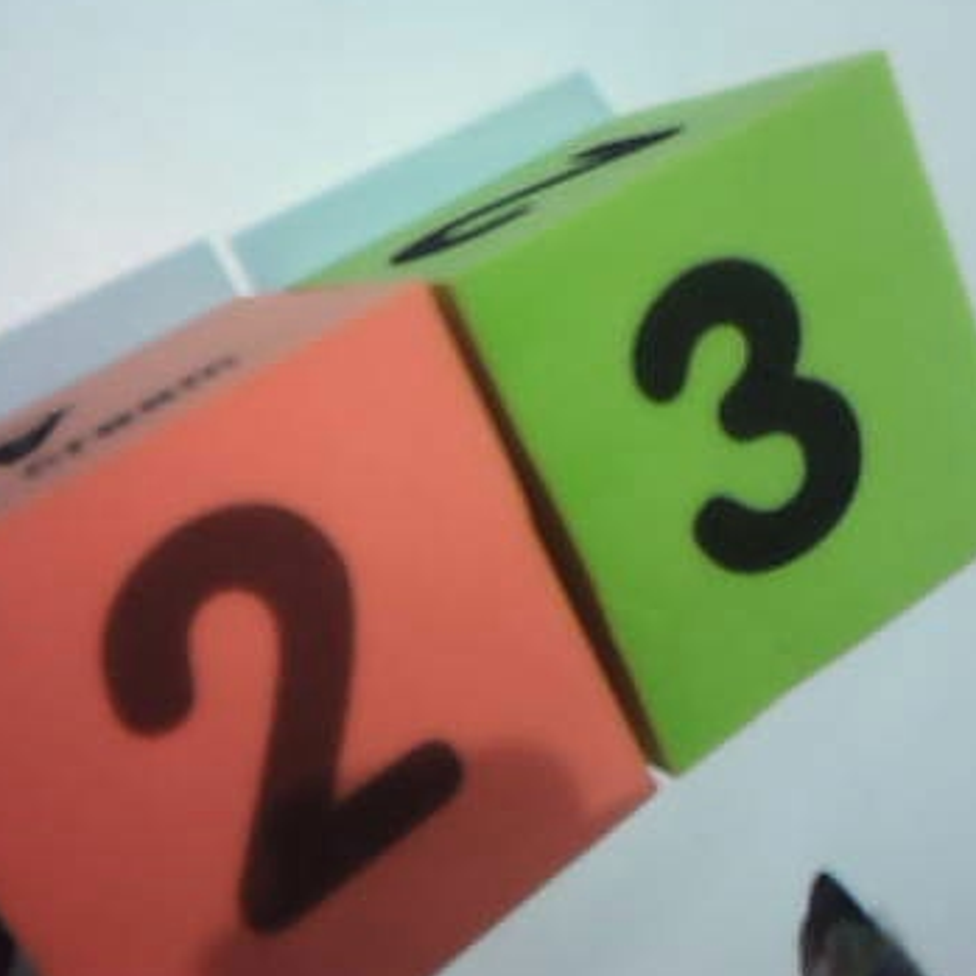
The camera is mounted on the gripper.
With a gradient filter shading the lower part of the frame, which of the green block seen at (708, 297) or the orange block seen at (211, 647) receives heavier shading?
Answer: the orange block
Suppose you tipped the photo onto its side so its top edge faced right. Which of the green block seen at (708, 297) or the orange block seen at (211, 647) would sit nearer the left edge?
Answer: the orange block
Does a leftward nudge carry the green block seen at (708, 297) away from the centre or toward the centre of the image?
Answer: toward the centre
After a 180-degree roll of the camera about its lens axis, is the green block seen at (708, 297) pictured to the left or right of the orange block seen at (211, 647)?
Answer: left
